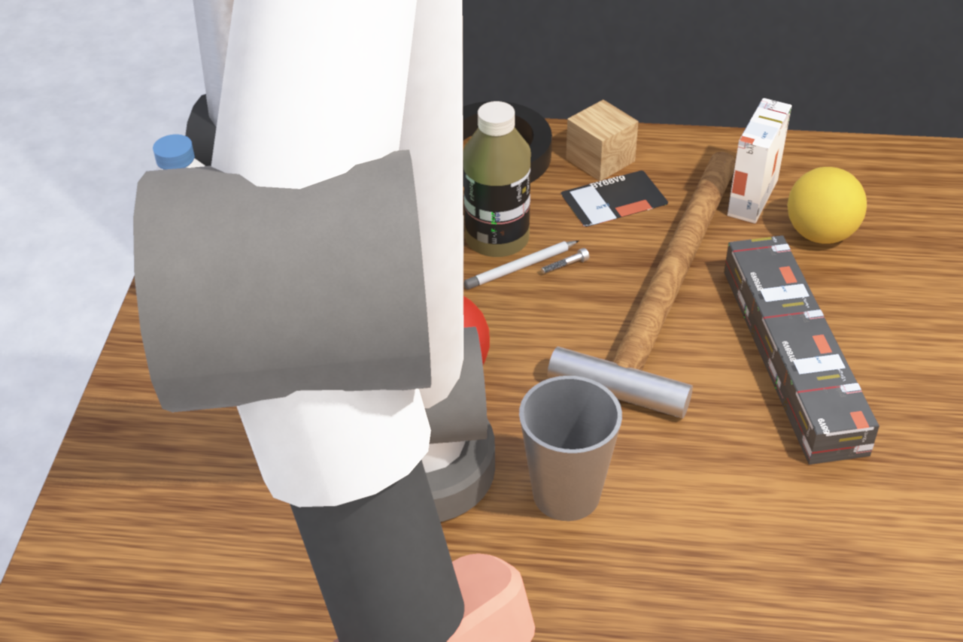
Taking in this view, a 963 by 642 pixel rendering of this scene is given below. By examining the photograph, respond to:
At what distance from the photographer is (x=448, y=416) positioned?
86.9 cm

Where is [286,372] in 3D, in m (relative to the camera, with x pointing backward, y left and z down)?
(-0.402, 0.061, 0.016)

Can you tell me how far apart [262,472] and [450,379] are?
40.5 cm

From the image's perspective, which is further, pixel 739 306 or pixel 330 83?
pixel 739 306

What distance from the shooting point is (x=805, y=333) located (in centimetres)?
101.1

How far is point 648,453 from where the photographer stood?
3.192 feet

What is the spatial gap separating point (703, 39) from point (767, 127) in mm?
460

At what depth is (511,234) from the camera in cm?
111.9

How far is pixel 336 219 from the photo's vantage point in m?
0.394

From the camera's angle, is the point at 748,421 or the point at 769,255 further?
the point at 769,255

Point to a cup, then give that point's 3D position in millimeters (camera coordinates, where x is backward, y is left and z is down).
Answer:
(569, 427), at (-935, -63, 77)

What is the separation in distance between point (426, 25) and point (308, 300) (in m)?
0.227

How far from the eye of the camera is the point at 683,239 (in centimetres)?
110.8

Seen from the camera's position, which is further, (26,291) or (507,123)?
(26,291)

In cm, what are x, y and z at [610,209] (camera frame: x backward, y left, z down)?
(-117.7, -11.8, -10.2)

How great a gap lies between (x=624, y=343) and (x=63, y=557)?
0.449 metres

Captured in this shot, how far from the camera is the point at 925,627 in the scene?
86.3cm

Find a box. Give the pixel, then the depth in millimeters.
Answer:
(800, 352), 996 millimeters

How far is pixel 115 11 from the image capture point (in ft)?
10.261
